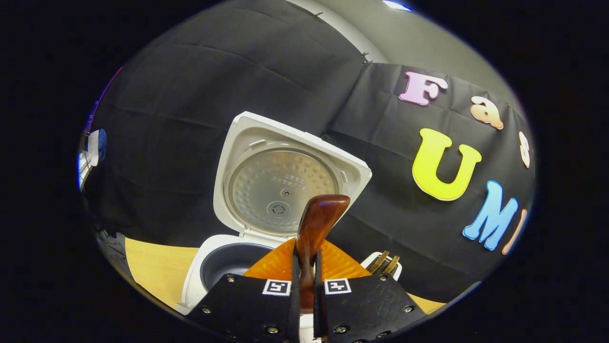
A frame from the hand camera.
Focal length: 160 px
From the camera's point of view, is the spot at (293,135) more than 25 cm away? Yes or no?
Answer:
No
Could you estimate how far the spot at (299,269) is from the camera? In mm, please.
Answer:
I'd estimate 91 mm.
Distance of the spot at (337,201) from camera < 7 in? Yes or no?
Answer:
Yes
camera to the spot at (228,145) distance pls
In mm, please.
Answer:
Estimated at 165 mm.
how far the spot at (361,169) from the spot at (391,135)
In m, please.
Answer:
The distance is about 0.589 m.
